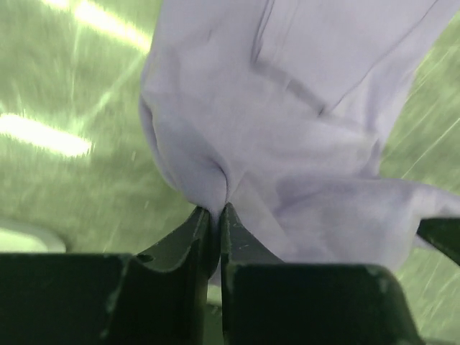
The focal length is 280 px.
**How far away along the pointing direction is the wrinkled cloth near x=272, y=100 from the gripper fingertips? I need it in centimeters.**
12.6

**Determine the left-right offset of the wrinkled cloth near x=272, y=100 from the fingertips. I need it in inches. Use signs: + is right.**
1.7

